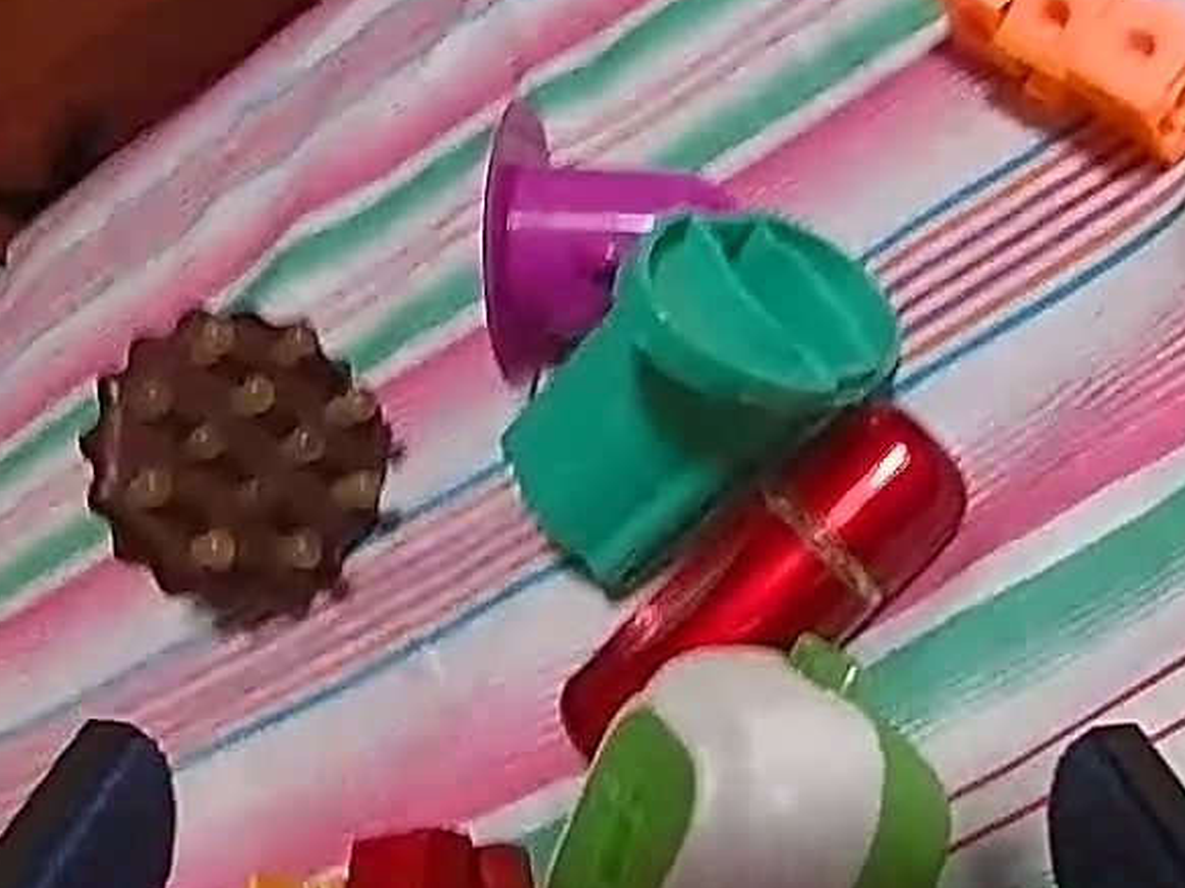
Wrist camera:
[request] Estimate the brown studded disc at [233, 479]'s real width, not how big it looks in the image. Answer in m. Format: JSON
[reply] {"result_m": 0.064}
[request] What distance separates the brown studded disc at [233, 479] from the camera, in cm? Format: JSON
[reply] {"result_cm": 25.0}
